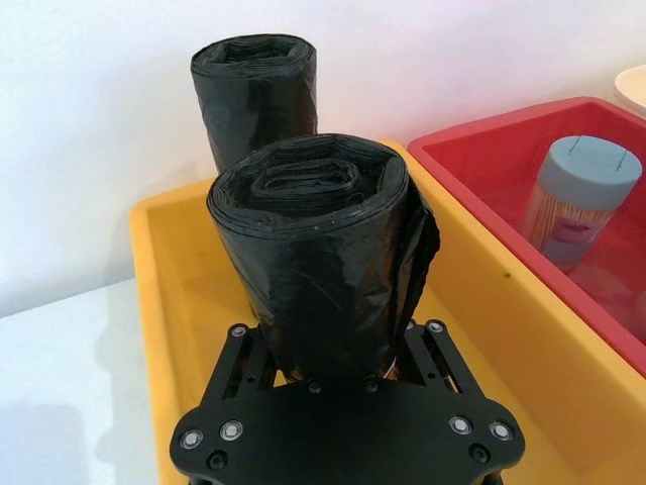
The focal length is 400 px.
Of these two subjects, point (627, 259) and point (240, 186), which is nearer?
point (240, 186)

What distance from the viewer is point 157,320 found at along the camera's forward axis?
0.586 feet

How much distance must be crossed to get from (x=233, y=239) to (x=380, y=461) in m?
0.062

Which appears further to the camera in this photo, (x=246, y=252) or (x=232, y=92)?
(x=232, y=92)

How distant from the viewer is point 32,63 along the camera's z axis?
186 millimetres

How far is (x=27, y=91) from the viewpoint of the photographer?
0.634ft

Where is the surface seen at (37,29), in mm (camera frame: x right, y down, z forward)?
(-129, -97, 179)

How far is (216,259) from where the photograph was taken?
27.8 centimetres

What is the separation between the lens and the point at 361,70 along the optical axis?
26.1 centimetres

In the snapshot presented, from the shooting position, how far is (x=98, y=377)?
23.6 cm

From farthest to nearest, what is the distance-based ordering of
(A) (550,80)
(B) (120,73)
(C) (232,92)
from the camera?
(A) (550,80) → (B) (120,73) → (C) (232,92)

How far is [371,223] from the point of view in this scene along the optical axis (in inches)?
3.27

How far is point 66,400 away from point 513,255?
0.849 ft

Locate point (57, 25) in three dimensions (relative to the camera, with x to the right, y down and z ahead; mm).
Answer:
(-122, -100, 180)

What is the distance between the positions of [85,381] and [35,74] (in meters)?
0.169

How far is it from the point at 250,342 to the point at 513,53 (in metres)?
0.303

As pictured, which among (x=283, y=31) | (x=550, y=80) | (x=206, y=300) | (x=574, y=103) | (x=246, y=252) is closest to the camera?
(x=246, y=252)

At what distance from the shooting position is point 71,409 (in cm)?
22.2

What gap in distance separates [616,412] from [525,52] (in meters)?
0.273

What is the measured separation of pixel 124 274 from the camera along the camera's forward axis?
11.61 inches

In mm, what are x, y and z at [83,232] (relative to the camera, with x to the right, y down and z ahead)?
(-158, -7, 260)

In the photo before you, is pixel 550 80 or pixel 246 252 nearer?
pixel 246 252

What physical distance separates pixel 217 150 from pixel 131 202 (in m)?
0.124
